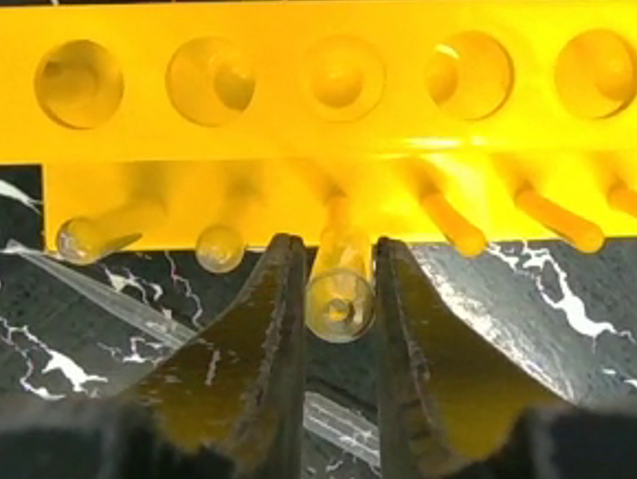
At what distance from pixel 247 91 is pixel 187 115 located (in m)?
0.016

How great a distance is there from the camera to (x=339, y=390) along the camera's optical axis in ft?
1.031

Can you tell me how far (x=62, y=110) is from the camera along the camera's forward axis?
0.213 m

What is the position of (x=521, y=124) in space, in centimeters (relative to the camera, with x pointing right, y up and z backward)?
(5.0, 2.9, -21.0)

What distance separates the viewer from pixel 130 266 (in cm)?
30.8

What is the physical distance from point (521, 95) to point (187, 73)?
0.082 metres

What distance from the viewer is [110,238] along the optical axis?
0.761 ft

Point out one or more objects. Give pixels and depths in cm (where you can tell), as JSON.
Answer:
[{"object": "yellow-orange rack", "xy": [392, 78], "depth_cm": 20.8}, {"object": "thin transparent tube", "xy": [339, 295]}]

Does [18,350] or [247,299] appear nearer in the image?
[247,299]

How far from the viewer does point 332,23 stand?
0.206m

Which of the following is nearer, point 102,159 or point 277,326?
point 277,326

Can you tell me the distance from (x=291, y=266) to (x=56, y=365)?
20.8 cm

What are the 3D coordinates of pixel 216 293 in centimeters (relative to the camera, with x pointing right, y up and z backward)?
(-3.6, -1.8, -30.9)

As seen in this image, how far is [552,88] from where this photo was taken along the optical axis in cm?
20.8

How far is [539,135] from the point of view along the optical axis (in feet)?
0.690

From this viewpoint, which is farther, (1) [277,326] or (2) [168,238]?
(2) [168,238]

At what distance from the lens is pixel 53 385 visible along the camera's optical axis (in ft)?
1.033

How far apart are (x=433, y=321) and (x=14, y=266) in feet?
0.775
